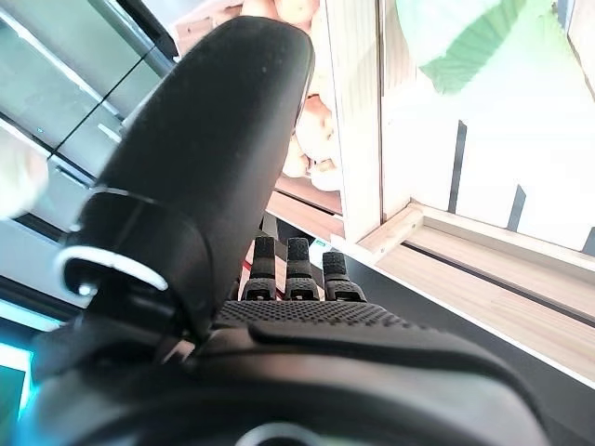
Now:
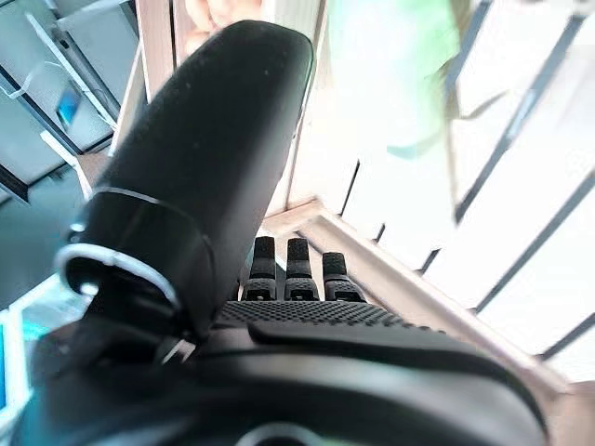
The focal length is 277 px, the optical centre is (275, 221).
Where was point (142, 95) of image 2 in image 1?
hidden
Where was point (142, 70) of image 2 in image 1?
hidden
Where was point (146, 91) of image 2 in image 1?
hidden
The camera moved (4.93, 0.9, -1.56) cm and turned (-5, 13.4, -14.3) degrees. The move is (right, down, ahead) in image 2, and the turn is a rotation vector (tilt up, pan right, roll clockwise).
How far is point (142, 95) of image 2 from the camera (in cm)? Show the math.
Match in image 1: hidden, so can't triangulate
Depth by eye: about 52.9 cm
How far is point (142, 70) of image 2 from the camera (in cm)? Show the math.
Match in image 1: hidden, so can't triangulate
Depth by eye: about 50.4 cm
